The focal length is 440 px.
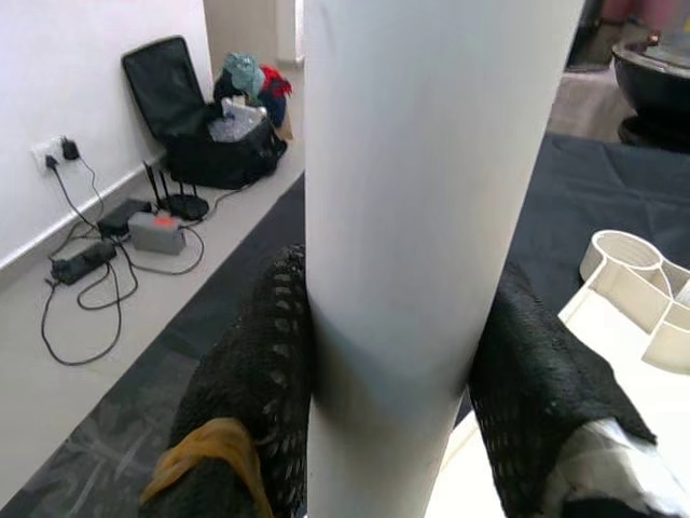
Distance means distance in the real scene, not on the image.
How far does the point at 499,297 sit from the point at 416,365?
0.063 feet

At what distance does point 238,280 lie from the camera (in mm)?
319

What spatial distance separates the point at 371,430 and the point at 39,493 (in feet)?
0.660

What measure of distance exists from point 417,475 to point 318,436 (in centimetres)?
2.2

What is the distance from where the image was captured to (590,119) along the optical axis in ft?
3.023

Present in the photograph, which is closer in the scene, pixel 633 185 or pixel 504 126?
pixel 504 126

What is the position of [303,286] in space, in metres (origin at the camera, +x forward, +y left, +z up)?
(0.079, 0.008, -0.006)

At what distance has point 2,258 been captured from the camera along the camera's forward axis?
1.157 metres

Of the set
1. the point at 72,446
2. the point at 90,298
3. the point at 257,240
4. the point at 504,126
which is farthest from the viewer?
the point at 90,298

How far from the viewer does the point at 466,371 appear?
0.077 metres

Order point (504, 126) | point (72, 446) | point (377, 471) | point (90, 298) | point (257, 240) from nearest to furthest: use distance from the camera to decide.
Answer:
1. point (504, 126)
2. point (377, 471)
3. point (72, 446)
4. point (257, 240)
5. point (90, 298)

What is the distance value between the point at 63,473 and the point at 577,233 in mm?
410

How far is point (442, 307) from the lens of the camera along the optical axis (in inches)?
2.52

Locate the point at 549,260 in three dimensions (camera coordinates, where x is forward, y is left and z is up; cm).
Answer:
(35.9, -16.8, -0.4)

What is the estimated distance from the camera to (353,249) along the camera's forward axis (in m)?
0.063

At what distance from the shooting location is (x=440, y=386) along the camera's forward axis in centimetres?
7.5

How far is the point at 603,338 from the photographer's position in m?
0.287

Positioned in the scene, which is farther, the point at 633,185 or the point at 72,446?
the point at 633,185

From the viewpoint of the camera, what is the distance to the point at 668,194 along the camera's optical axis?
46.7cm

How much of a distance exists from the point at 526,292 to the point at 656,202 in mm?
480

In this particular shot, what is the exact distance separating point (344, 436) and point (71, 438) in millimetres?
200

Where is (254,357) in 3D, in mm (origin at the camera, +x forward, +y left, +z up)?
(62, 13, -14)

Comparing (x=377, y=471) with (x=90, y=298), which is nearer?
(x=377, y=471)
